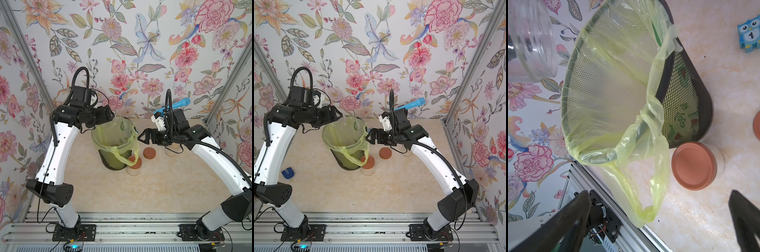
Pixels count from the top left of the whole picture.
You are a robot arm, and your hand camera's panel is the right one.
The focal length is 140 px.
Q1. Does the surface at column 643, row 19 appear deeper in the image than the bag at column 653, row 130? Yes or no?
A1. yes

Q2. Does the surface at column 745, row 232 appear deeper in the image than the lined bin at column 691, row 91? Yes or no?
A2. no

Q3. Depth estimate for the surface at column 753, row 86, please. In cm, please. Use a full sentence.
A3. From where the picture was taken, the surface at column 753, row 86 is about 27.6cm away.

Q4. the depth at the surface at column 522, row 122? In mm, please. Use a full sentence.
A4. The surface at column 522, row 122 lies at roughly 624mm from the camera.

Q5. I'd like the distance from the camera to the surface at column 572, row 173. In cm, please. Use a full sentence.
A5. The surface at column 572, row 173 appears at a camera distance of 76.7cm.

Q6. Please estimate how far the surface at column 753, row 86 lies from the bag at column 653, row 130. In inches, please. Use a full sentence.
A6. The surface at column 753, row 86 and the bag at column 653, row 130 are 12.2in apart.

